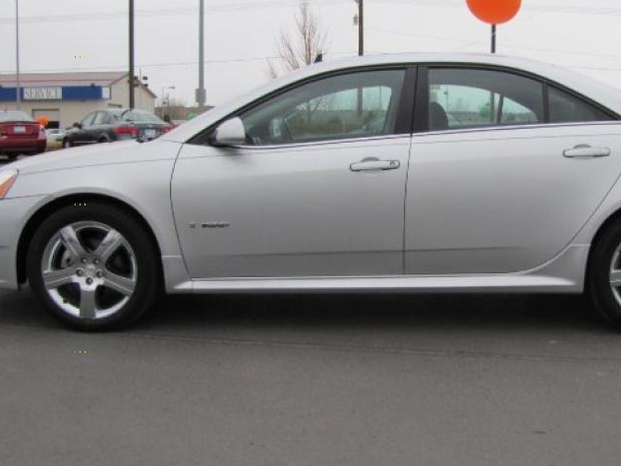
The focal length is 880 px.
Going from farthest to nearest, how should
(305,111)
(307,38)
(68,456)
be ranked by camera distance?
(307,38) → (305,111) → (68,456)

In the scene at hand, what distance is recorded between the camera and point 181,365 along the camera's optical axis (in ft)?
14.7

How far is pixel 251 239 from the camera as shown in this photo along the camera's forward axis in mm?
4835

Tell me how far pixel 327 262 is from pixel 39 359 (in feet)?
5.16

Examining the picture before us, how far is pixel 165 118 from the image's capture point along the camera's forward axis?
162ft

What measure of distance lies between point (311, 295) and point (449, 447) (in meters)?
2.80

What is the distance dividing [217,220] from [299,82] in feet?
3.01

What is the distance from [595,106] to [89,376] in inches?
120

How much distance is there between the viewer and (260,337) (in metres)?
4.96

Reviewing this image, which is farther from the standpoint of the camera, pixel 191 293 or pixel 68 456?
pixel 191 293

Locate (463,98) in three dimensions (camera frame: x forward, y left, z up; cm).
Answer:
(491, -86, 76)

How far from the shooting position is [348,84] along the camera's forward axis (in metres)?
4.99

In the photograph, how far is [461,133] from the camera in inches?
190

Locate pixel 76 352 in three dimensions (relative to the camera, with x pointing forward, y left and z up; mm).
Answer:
(4745, 1231, -630)

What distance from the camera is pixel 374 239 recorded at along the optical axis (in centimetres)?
478

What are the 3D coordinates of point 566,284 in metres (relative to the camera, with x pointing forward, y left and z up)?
(4.75, -1.41, -0.28)

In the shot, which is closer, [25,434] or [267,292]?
[25,434]

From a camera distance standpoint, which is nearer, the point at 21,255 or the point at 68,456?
the point at 68,456

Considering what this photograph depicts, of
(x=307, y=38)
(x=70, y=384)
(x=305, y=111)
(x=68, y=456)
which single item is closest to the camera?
(x=68, y=456)

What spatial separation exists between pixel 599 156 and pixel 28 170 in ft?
10.5

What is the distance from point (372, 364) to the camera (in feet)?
14.5

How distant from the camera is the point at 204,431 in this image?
3.58 meters

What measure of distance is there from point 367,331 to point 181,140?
4.98 ft
